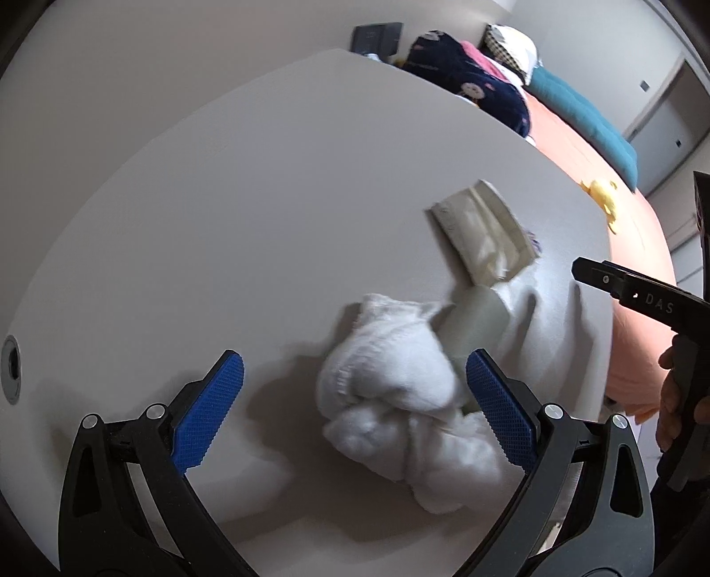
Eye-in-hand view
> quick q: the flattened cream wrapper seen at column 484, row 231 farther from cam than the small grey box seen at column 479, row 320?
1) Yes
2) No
1
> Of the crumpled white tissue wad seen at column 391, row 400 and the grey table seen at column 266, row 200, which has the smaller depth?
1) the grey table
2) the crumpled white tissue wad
2
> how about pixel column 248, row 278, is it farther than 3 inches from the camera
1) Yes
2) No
1
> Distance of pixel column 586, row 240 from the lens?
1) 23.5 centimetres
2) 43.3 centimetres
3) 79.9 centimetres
1
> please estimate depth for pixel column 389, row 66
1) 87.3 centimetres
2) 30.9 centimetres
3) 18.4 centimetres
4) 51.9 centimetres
2
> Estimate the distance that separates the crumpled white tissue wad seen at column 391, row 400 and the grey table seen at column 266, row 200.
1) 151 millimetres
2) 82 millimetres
1
